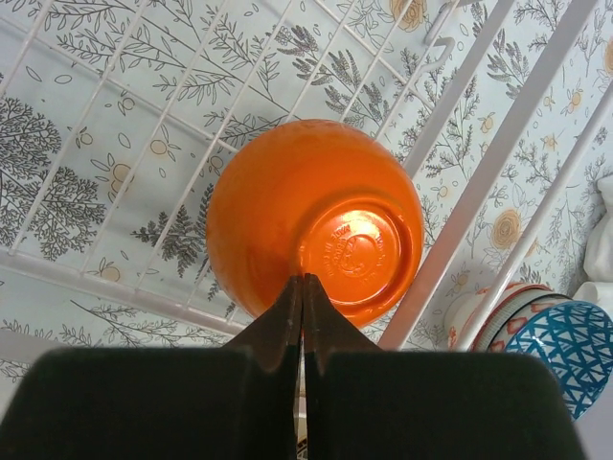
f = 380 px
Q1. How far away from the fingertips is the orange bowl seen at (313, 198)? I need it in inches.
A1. 1.3

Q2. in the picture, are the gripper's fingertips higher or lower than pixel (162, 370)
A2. Higher.

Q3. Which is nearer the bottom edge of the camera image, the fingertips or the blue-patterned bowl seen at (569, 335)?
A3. The blue-patterned bowl seen at (569, 335).

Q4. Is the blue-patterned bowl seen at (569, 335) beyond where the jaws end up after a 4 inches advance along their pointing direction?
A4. Nope.

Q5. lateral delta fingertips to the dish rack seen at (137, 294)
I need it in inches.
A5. left: 4.0

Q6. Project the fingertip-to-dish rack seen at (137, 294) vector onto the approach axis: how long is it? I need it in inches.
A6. 1.5

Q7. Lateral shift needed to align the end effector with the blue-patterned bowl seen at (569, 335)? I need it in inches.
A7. right: 8.9

